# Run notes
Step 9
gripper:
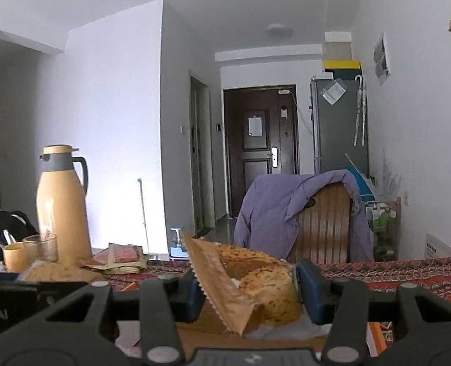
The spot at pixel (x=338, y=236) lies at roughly 114.0 centimeters from the camera.
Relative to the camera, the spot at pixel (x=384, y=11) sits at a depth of 175.7 centimeters.
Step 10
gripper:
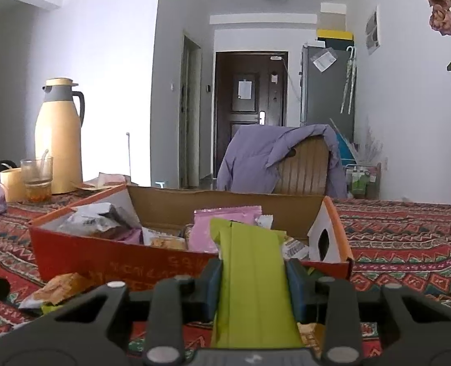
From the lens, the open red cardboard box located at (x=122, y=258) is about 25.7 centimeters away.
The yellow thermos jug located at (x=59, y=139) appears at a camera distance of 71.8 centimeters.
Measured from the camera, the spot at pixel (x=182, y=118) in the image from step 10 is 392.7 centimeters away.
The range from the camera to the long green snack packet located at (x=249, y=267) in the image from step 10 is 12.3 centimeters.
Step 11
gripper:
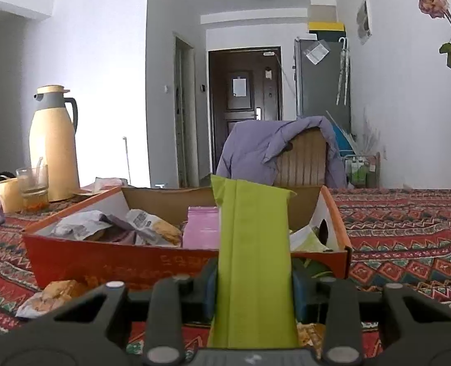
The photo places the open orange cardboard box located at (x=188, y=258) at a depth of 23.3 centimeters.
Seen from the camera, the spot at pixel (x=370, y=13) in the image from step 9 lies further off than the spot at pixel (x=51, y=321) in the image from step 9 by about 207.3 centimeters.
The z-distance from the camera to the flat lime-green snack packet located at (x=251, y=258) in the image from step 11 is 11.8 centimeters.
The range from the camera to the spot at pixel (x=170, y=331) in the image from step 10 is 6.5 centimeters.
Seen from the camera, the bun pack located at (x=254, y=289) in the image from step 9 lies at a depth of 11.6 centimeters.
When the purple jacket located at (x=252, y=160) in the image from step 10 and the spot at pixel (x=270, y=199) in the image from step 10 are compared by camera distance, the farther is the purple jacket located at (x=252, y=160) in the image from step 10.
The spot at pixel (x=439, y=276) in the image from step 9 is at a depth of 47.9 centimeters.
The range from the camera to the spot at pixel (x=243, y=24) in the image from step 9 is 355.7 centimeters.
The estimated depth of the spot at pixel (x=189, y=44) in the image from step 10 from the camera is 383.4 centimeters.
